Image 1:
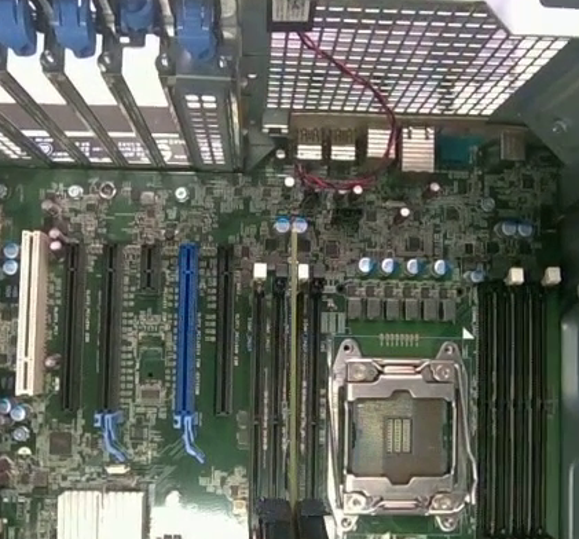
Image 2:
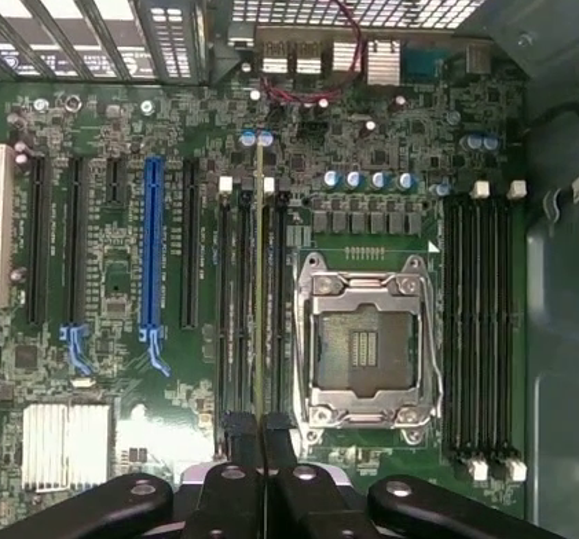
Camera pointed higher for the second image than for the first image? no
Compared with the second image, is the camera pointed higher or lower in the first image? higher
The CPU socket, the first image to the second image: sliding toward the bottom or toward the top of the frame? toward the top
